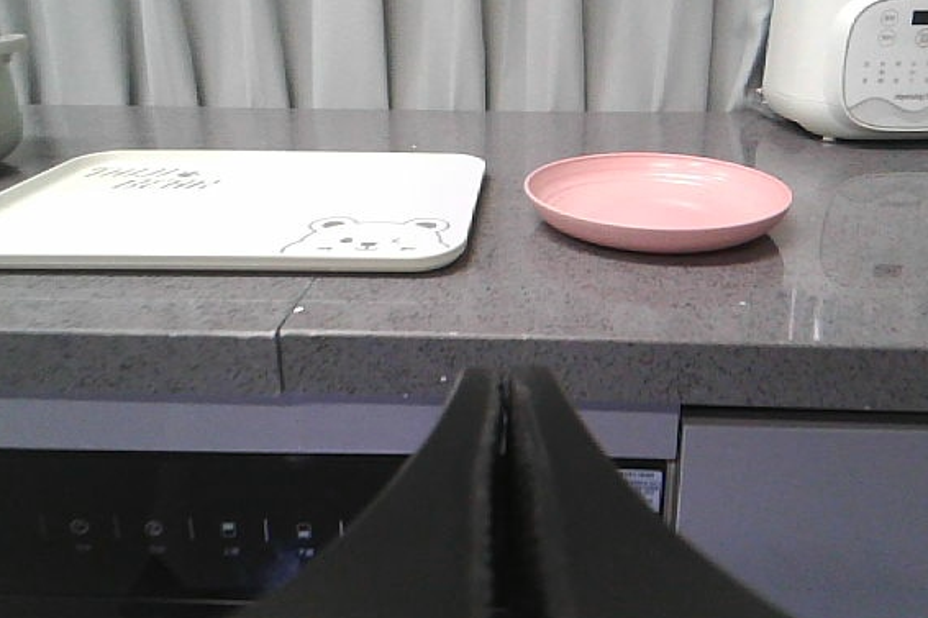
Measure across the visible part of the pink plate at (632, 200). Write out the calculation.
Actual size: about 18.8 cm
Edges: (527, 192), (784, 212)
Size in pixels = sqrt((784 - 527)^2 + (212 - 192)^2) = 258 px
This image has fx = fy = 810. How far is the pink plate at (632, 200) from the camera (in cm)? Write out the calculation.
Depth = focal length * actual size / size in pixels = 810 * 18.8 / 258 = 59.0 cm
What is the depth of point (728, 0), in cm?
100.0
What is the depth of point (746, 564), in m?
0.486
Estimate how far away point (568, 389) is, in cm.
44.4
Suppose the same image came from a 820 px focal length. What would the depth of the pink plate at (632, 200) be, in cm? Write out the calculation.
Depth = focal length * actual size / size in pixels = 820 * 18.8 / 258 = 59.8 cm
